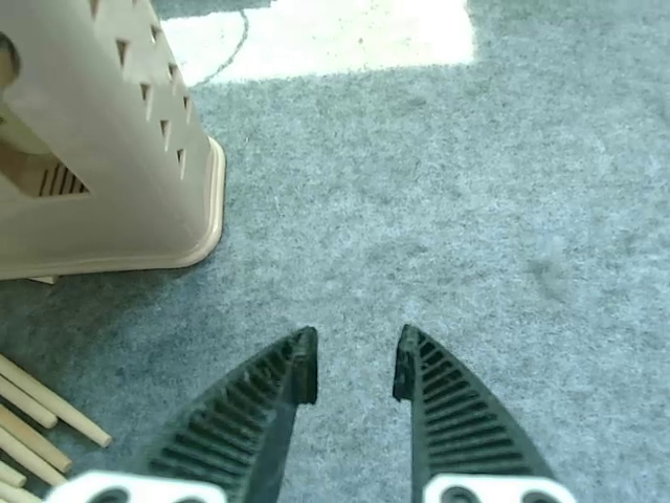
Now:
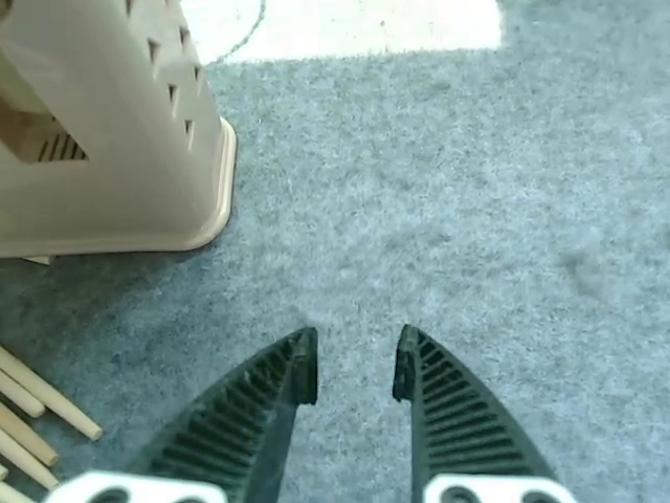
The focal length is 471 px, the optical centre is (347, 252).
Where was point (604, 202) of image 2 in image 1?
[569, 211]
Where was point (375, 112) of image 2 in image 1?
[355, 128]
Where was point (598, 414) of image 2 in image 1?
[562, 408]
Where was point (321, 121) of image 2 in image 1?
[305, 138]
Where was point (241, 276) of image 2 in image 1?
[234, 290]
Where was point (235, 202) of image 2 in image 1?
[226, 220]
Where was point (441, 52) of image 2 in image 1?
[417, 68]
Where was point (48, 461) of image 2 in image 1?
[63, 468]
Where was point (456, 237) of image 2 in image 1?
[433, 248]
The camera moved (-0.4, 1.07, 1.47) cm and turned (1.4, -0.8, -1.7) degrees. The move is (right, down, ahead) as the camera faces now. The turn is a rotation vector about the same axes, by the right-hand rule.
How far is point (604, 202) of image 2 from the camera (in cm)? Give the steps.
Match in image 1: (569, 211)
Lens distortion: small
With the camera's turn undone = (569, 211) rotated by (-1.4, 0.8, 1.7) degrees = (578, 229)
Shift in y = 229 − 202 = 27 px
Pixels from centre = 229 − 252 = -23 px
Depth = (focal length × move down − pixels from centre × move ahead) / shift = (471 × 1.07 − (-23) × 1.47) / 27 = (503.97 − (-33.81)) / 27 = 537.78 / 27 = 19.9 cm
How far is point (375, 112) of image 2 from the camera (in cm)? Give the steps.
Match in image 1: (355, 128)
Lens distortion: small
With the camera's turn undone = (355, 128) rotated by (-1.4, 0.8, 1.7) degrees = (365, 141)
Shift in y = 141 − 112 = 29 px
Pixels from centre = 141 − 252 = -111 px
Depth = (focal length × move down − pixels from centre × move ahead) / shift = (471 × 1.07 − (-111) × 1.47) / 29 = (503.97 − (-163.17)) / 29 = 667.14 / 29 = 23.0 cm
